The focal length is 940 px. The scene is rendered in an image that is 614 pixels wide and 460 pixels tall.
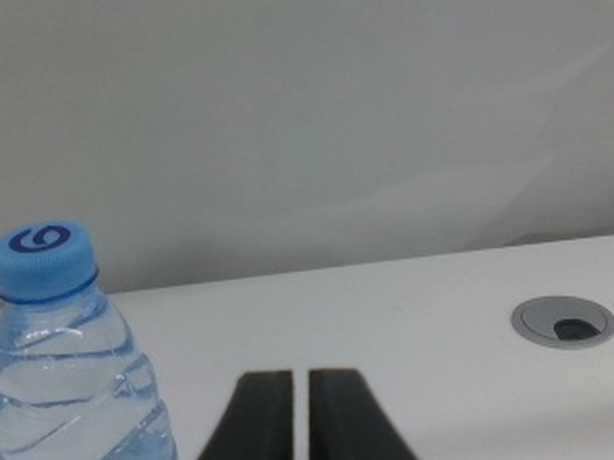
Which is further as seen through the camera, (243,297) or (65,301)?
(243,297)

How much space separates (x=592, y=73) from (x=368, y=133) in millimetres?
156

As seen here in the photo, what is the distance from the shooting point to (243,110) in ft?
1.938

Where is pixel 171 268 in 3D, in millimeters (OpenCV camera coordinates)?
(-92, 26, 628)

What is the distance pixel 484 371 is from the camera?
502 mm

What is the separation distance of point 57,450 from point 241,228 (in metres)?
0.349

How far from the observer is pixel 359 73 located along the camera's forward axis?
59.7cm

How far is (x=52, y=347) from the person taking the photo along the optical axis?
0.283m

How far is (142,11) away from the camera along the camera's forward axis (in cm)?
55.0

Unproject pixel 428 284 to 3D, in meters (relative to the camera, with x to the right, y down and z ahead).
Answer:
(0.077, 0.035, 0.605)

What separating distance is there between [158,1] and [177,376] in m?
0.220

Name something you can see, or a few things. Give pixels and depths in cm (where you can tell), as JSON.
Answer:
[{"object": "small grey round grommet", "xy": [563, 320], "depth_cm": 54.6}, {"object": "water bottle", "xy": [69, 407]}]

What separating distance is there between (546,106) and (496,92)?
0.126ft

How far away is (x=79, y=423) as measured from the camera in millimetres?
287

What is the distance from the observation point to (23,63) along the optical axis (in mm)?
549

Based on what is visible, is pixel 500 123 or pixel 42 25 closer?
pixel 42 25

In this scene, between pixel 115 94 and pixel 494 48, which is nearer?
pixel 115 94

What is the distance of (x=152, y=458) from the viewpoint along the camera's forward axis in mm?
309
